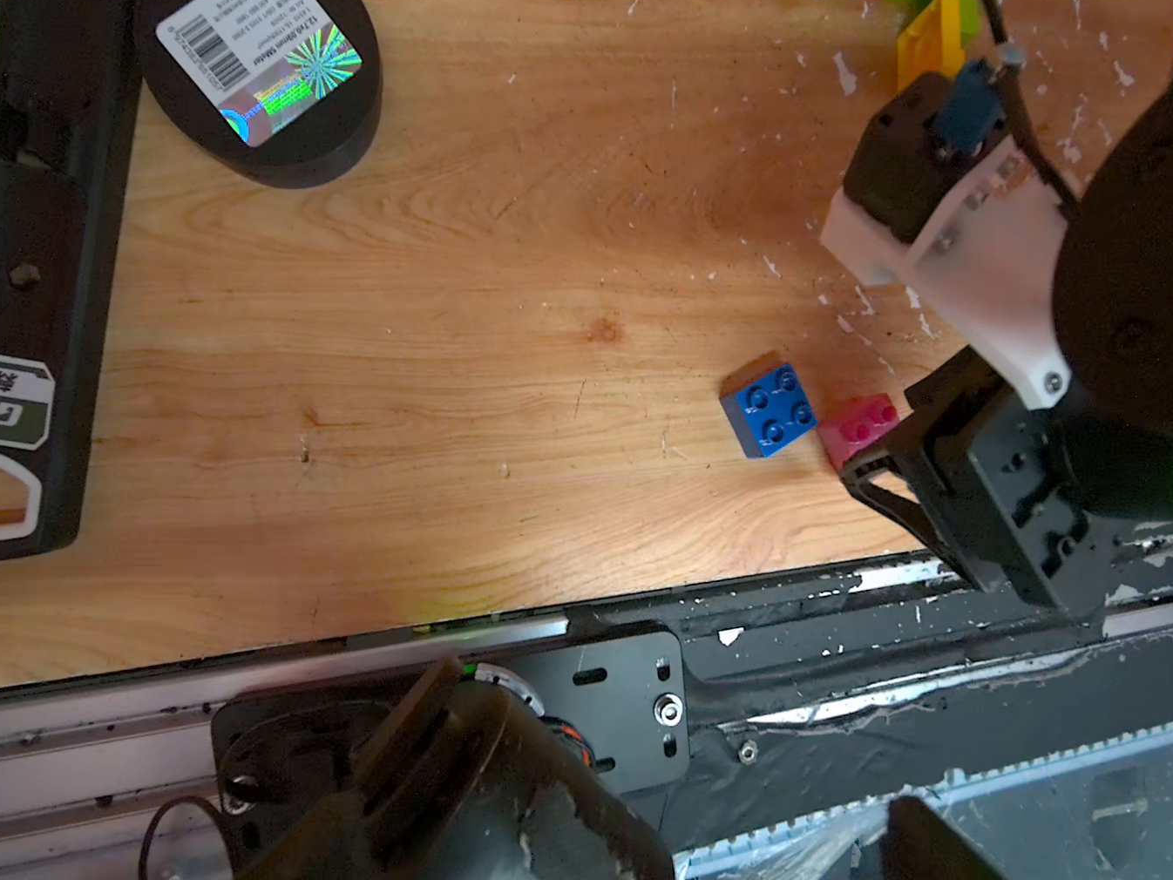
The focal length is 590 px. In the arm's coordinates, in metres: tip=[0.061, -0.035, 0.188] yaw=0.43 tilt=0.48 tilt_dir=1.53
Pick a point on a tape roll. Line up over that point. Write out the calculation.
Tape roll: pixel (262, 62)
Going straight down, the gripper lands at: (528, 596)
Offset right in the picture ≈ -0.097 m
Offset up in the picture ≈ 0.195 m
Picture right, in the arm's axes = (cos(yaw), sin(yaw)) = (cos(0.43), sin(0.43)) = (0.909, 0.417)
Picture up, in the arm's axes = (-sin(yaw), cos(yaw)) = (-0.417, 0.909)
Move = offset right × picture right + offset up × picture up = -0.097 × (0.909, 0.417) + 0.195 × (-0.417, 0.909) = (-0.169, 0.137) m
Goal = tip + move = (0.061, -0.035) + (-0.169, 0.137) = (-0.108, 0.102) m
Distance to move = √((-0.169)² + 0.137²) = 0.218 m
Lined up already (within 0.02 m)? 0.218 ≥ 0.02, so no
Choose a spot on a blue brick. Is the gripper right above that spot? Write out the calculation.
Blue brick: pixel (768, 410)
Going straight down, the gripper lands at: (528, 596)
Offset right in the picture ≈ 0.107 m
Offset up in the picture ≈ 0.078 m
Picture right, in the arm's axes = (cos(yaw), sin(yaw)) = (cos(0.43), sin(0.43)) = (0.909, 0.417)
Picture up, in the arm's axes = (-sin(yaw), cos(yaw)) = (-0.417, 0.909)
Move = offset right × picture right + offset up × picture up = 0.107 × (0.909, 0.417) + 0.078 × (-0.417, 0.909) = (0.065, 0.116) m
Goal = tip + move = (0.061, -0.035) + (0.065, 0.116) = (0.126, 0.081) m
Distance to move = √(0.065² + 0.116²) = 0.133 m
Lined up (within 0.02 m)? 0.133 ≥ 0.02, so no
